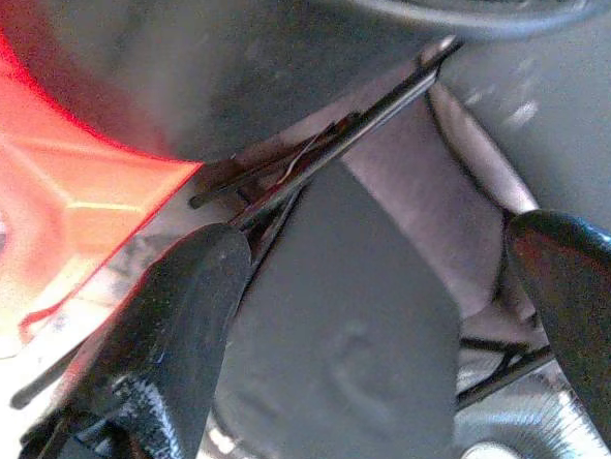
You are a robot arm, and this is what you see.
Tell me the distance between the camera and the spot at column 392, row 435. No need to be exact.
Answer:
That's 19 inches.
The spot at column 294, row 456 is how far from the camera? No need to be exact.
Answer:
Around 15 inches.
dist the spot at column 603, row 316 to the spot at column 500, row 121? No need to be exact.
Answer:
~15 inches
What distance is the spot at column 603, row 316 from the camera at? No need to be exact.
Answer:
Roughly 3 inches from the viewpoint.
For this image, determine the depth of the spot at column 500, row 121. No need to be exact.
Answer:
That's 16 inches.
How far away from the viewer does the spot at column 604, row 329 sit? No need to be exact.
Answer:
Roughly 3 inches from the viewpoint.
